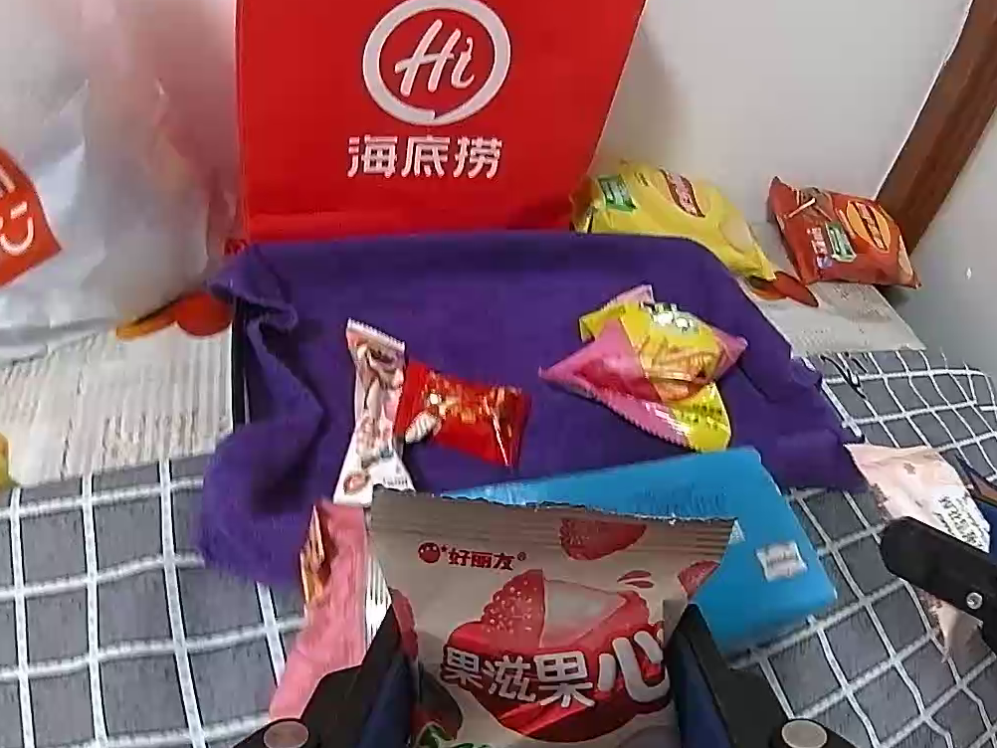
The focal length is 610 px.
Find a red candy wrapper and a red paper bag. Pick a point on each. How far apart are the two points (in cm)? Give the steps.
Red candy wrapper: pixel (465, 410), depth ~ 29.6 cm
Red paper bag: pixel (445, 52), depth ~ 28.4 cm
Difference across the image ~ 20.5 cm
Depth difference = 29.6 - 28.4 = 1.2 cm
Straight-line distance = sqrt(difference across the image**2 + depth difference**2) = sqrt(20.5**2 + 1.2**2) = 20.5 cm
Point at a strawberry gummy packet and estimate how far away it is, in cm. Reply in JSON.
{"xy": [554, 668], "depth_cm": 9.5}
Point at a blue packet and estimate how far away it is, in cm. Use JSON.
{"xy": [772, 520], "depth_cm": 25.6}
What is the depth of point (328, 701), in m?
0.08
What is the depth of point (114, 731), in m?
0.18
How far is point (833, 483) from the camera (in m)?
0.36
